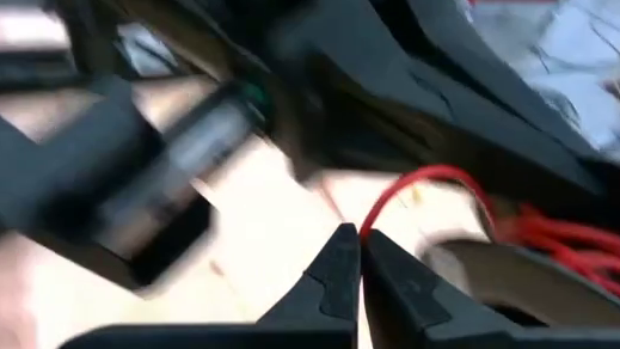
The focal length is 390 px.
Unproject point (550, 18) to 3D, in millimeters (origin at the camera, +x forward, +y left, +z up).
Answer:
(3363, -2151, 1395)

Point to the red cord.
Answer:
(367,225)

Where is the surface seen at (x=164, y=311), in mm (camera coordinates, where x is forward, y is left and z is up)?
(302, 112, -106)

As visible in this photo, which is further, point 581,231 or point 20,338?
point 20,338

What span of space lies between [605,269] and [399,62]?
6.7 centimetres

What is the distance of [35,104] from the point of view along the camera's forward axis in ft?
1.381

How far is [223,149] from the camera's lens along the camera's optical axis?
0.104 meters

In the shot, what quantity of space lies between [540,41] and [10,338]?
3704 millimetres

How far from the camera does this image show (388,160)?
0.112 meters

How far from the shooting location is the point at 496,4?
278.4 centimetres

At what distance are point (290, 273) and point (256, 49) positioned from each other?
0.908 feet

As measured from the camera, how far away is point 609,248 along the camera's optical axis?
0.273 feet

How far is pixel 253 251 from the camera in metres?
0.354

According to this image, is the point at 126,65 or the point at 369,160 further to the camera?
the point at 126,65

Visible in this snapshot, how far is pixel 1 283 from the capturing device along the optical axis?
293 mm

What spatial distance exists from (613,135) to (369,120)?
9.198ft

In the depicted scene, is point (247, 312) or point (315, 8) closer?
point (315, 8)

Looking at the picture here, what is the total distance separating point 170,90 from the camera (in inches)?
19.07
